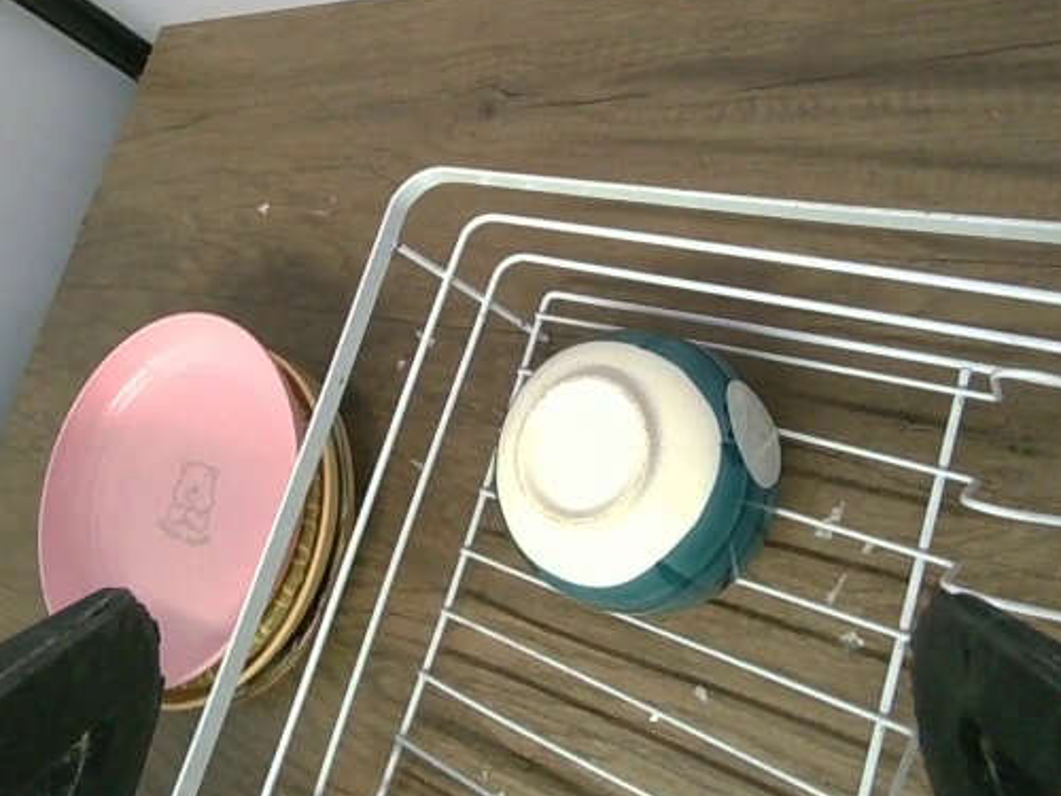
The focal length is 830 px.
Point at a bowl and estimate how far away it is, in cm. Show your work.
Location: (637, 448)
Opposite edges: (497, 472), (779, 472)
Size in pixels = 779 - 497 = 282 px
Real size ~ 10.7 cm
Distance = focal length * real size / size in pixels = 830 * 10.7 / 282 = 31.5 cm
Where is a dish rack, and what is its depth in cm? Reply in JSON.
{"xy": [656, 752], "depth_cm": 33.8}
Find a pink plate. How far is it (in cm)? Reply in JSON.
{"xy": [179, 438], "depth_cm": 47.5}
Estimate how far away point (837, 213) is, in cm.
25.5
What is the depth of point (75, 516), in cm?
48.7
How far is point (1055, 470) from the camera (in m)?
0.30
